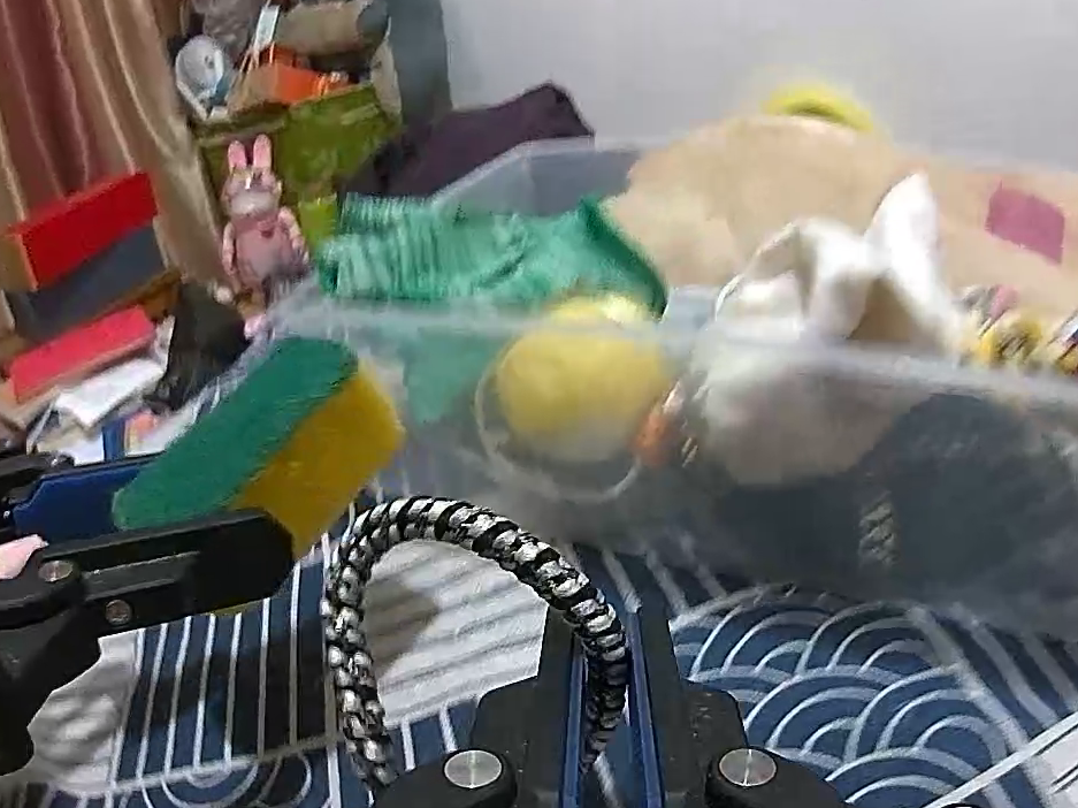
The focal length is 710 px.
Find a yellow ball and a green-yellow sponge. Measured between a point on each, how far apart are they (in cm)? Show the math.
Yellow ball: pixel (573, 388), depth ≈ 16.1 cm
Green-yellow sponge: pixel (305, 429), depth ≈ 13.7 cm
Difference in the image plane ≈ 5.5 cm
Depth difference = 16.1 − 13.7 = 2.4 cm
Straight-line distance = √(difference in the image plane² + depth difference²) = √(5.5² + 2.4²) = 6.0 cm
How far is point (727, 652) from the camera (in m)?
0.165
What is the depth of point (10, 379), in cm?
68.6
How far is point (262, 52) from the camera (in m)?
1.402
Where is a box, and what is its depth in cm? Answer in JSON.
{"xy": [1065, 508], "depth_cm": 12.0}
